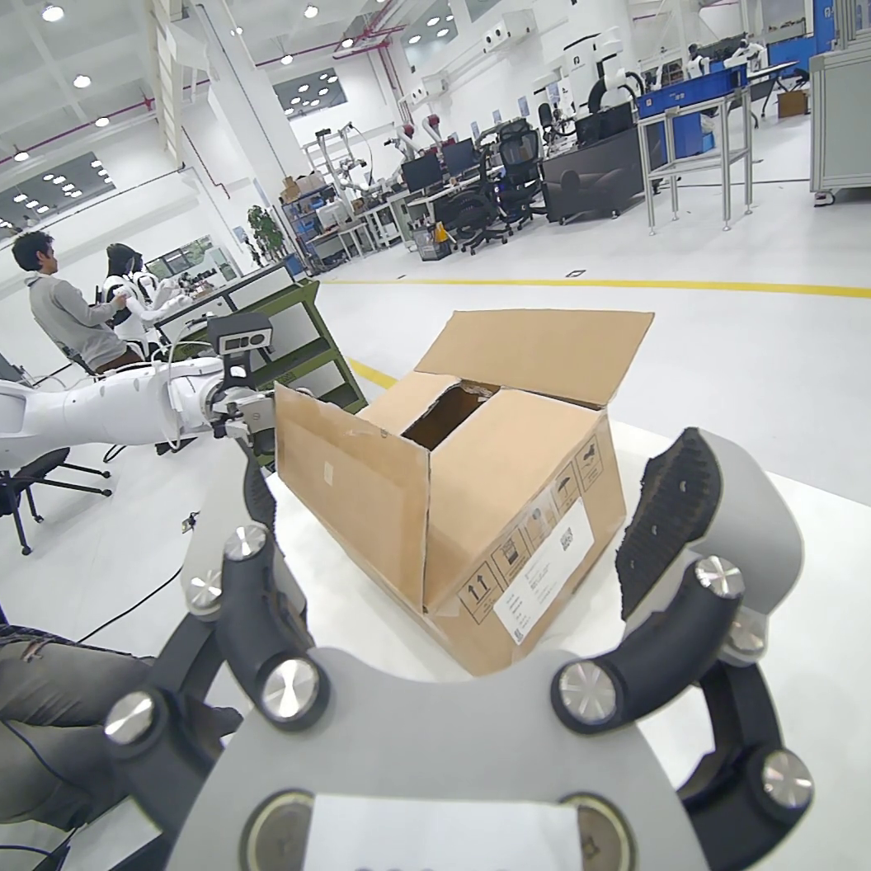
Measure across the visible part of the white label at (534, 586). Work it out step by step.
Physical size ≈ 12.6 cm
Edges: (505, 627), (587, 516)
Size in the image = √((587 − 505)² + (627 − 516)²) = 138 px
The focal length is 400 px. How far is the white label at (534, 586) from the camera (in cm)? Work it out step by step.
Distance from the camera = focal length × physical size ÷ size in the image = 400 × 12.6 ÷ 138 = 36.5 cm
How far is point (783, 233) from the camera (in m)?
2.326
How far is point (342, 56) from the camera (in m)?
5.733
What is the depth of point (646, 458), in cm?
50.2
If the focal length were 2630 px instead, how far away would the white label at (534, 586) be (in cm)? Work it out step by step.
Distance from the camera = focal length × physical size ÷ size in the image = 2630 × 12.6 ÷ 138 = 240.1 cm
